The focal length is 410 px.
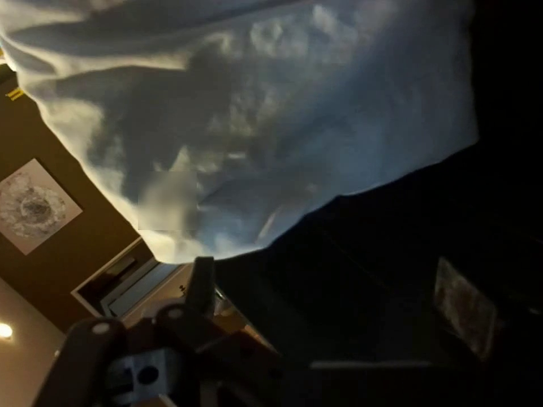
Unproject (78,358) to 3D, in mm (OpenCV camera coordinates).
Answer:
(-43, 35, 90)

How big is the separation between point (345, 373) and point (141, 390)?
6.1cm

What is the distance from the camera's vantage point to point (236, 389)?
84mm

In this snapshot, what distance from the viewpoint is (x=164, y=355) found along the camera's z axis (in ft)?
0.37

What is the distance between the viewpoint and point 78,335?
0.10 meters

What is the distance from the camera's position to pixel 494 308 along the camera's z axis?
12.6cm

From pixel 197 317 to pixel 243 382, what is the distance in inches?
1.15

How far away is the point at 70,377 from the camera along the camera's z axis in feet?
0.28

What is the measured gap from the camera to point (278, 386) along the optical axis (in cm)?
7.8

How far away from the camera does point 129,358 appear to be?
107 mm

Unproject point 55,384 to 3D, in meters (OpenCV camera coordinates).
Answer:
(-0.044, 0.037, 0.083)

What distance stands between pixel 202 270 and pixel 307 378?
6.5 centimetres

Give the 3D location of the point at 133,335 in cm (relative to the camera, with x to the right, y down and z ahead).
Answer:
(-3.7, 3.5, 10.9)

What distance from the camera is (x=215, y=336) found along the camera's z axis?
96 millimetres

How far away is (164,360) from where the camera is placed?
11.3cm
